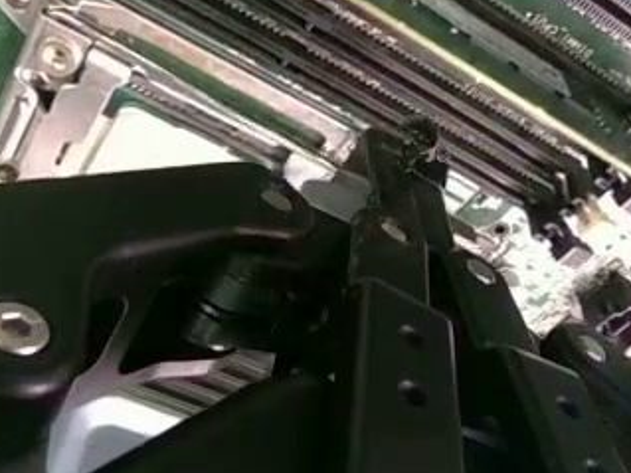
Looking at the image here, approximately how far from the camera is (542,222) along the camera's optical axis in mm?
183

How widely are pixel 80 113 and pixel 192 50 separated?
29mm

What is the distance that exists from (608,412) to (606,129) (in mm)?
66

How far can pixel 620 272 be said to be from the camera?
21.0 centimetres

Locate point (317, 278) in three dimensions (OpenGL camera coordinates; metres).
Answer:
(0.000, -0.006, -0.113)

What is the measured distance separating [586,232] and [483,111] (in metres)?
0.036

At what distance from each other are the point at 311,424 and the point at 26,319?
31 millimetres

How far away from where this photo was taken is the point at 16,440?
0.235 feet

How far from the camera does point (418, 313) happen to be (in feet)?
0.323

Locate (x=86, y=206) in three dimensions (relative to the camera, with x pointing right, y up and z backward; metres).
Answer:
(-0.027, 0.004, -0.092)

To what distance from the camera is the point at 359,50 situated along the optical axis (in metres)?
0.165

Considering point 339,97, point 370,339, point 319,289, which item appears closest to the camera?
point 370,339

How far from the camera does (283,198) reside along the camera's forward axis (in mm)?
118

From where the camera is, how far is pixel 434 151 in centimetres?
15.2

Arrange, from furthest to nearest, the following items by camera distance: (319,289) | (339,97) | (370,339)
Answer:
(339,97) > (319,289) > (370,339)

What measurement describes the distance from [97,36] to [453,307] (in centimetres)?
9.7

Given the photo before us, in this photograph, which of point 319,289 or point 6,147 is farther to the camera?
point 6,147

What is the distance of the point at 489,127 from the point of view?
176 millimetres

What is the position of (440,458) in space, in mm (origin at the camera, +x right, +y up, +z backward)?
(12, -21, -76)

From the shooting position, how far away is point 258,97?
0.176m

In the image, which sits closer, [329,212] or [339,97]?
[329,212]

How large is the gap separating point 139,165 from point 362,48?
0.192 feet

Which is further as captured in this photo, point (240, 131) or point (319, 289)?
point (240, 131)
